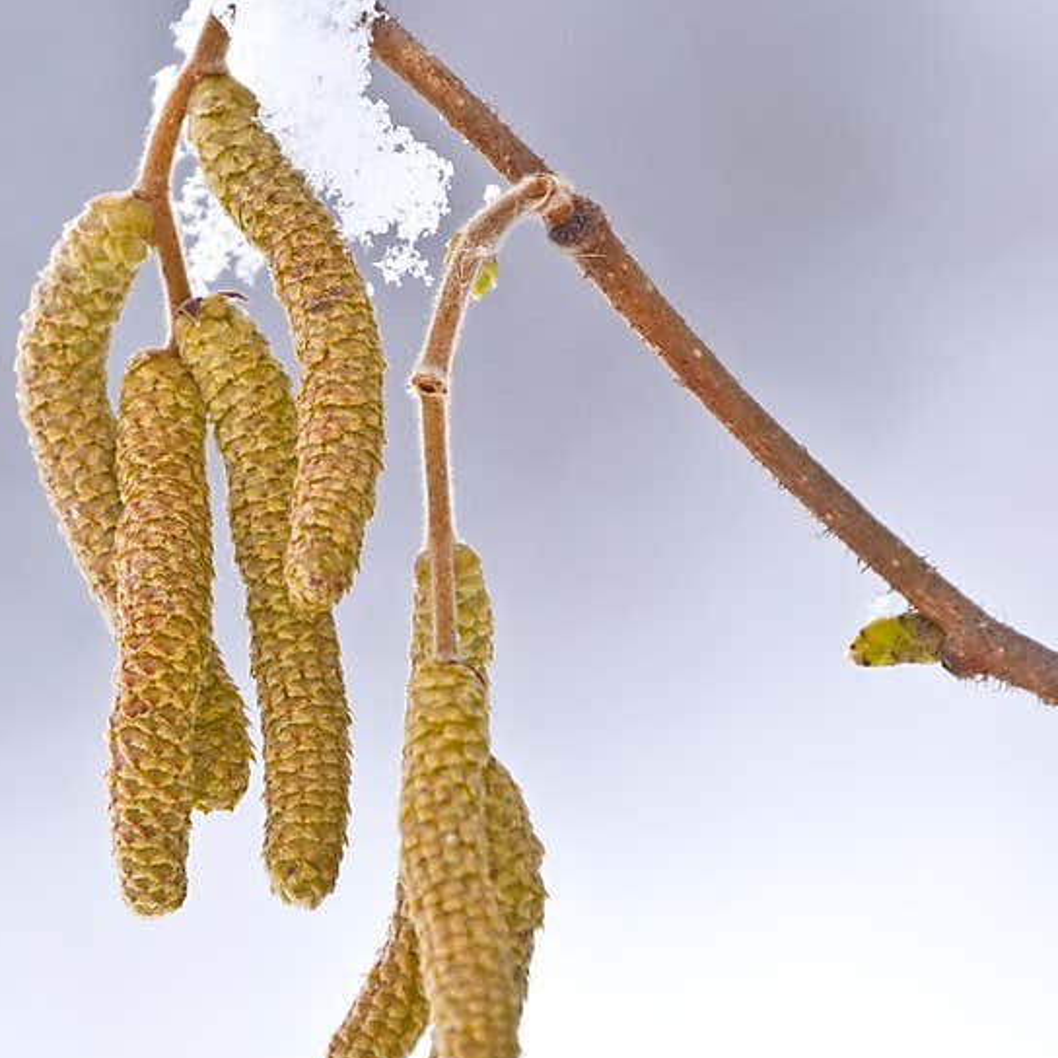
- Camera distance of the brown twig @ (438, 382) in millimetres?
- About 212 mm.
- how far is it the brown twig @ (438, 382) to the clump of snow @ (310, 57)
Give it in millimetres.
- About 26 mm.
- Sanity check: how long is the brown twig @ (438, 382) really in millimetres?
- About 30 mm.
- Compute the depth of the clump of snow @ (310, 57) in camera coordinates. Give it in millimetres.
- About 220 mm.
